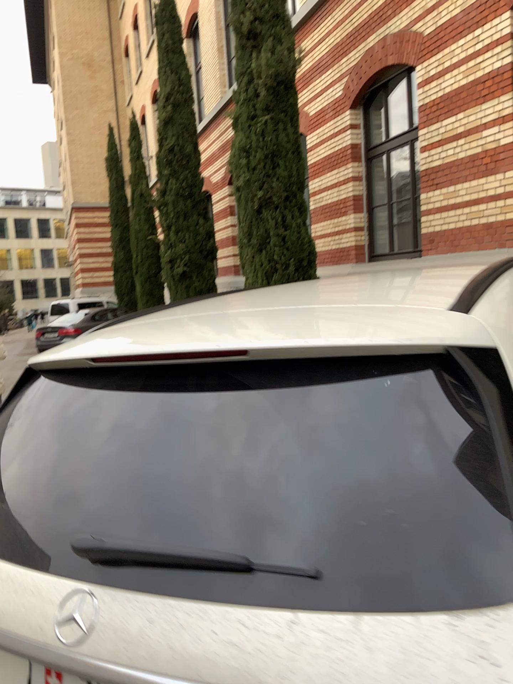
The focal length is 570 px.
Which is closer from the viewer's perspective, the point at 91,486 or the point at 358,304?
the point at 91,486

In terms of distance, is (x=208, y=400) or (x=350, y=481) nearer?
(x=350, y=481)

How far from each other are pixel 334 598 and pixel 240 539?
0.51 feet

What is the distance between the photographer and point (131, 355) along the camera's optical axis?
1092 millimetres

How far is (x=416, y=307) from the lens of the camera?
1.11 m

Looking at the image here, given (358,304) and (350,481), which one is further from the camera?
(358,304)

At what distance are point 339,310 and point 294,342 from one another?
0.21 meters

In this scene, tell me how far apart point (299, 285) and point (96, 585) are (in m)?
0.95

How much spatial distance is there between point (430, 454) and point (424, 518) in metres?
0.10

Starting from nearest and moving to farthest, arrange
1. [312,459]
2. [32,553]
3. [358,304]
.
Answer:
1. [312,459]
2. [32,553]
3. [358,304]

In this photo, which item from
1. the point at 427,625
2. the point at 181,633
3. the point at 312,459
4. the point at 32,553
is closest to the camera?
the point at 427,625

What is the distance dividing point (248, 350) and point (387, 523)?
359 millimetres

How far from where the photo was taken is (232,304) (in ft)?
4.63

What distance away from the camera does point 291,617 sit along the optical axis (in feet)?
2.43

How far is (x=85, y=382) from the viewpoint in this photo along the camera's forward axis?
1.23 meters

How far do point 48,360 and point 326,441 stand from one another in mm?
688

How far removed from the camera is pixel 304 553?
30.9 inches

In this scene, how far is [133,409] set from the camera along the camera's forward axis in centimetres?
108

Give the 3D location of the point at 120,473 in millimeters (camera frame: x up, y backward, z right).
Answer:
(-240, -988, -234)

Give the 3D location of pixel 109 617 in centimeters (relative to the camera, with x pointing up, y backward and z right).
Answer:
(-41, -83, -21)

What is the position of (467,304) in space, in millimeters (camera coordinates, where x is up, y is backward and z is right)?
(60, -1139, 424)

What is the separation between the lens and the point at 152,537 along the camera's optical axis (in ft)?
2.86

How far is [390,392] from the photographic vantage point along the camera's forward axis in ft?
2.99
